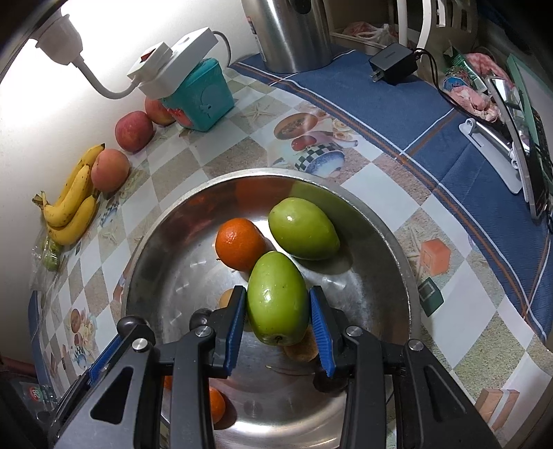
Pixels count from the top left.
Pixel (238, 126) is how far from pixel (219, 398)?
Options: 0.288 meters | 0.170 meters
0.288 meters

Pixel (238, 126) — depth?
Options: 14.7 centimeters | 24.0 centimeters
24.0 centimeters

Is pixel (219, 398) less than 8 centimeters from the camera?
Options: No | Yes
No

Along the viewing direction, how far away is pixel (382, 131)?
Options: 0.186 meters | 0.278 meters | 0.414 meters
0.186 meters

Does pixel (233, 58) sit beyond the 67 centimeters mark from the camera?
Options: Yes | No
No

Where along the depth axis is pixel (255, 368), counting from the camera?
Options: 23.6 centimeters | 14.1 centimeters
14.1 centimeters

